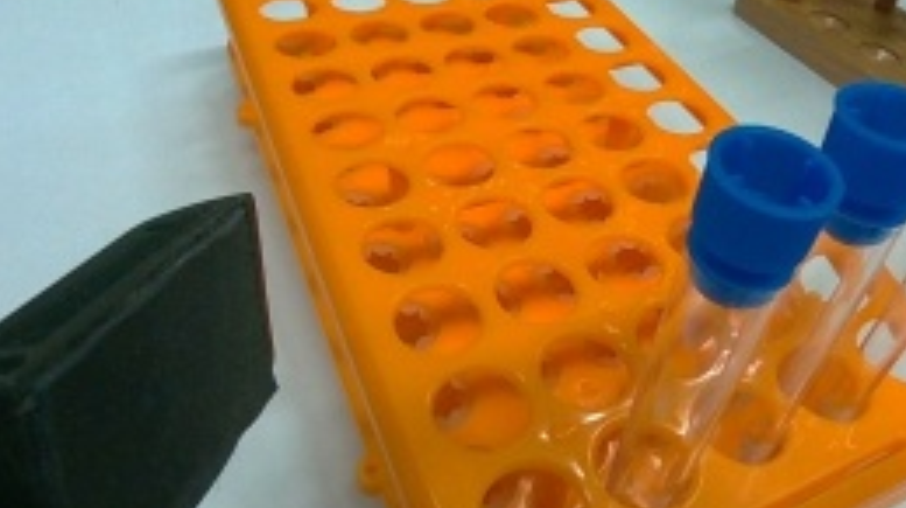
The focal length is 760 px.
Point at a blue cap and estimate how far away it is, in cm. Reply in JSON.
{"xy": [760, 250], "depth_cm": 8.9}
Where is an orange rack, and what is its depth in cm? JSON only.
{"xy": [480, 124], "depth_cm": 20.8}
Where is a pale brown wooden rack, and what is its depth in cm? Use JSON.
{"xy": [837, 22], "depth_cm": 35.7}
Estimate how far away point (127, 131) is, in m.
0.260
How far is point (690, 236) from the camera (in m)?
0.096
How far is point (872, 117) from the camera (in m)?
0.105
